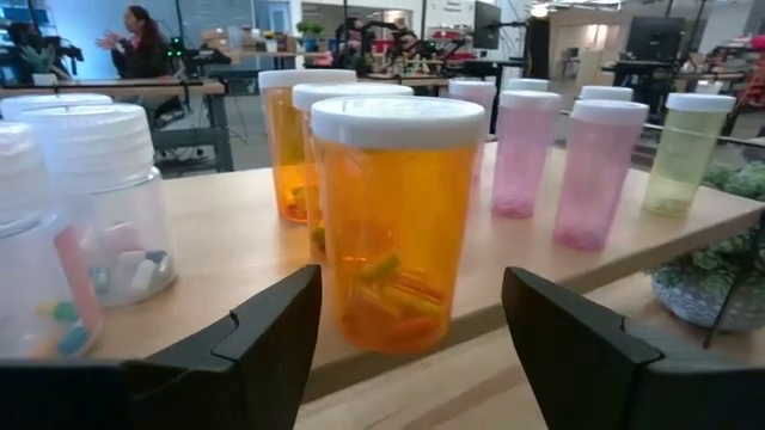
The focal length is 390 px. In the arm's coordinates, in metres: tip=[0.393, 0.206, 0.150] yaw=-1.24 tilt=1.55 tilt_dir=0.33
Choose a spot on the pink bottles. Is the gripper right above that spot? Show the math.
Pink bottles: at (522, 151)
Where the gripper would land: (420, 286)
Gap right in the picture: about 0.057 m
Gap up in the picture: about 0.096 m
Picture right, in the arm's axes = (cos(yaw), sin(yaw)) = (cos(-1.24), sin(-1.24)) = (0.325, -0.946)
Picture up, in the arm's axes = (-sin(yaw), cos(yaw)) = (0.946, 0.325)
Move = gap right * picture right + gap up * picture up = 0.057 * (0.325, -0.946) + 0.096 * (0.946, 0.325) = (0.109, -0.023) m
Target = tip + move = (0.393, 0.206) + (0.109, -0.023) = (0.502, 0.183) m
Length of the move = sqrt(0.109^2 + (-0.023)^2) = 0.111 m
Lined up (within 0.02 m)? 0.111 >= 0.02, so no
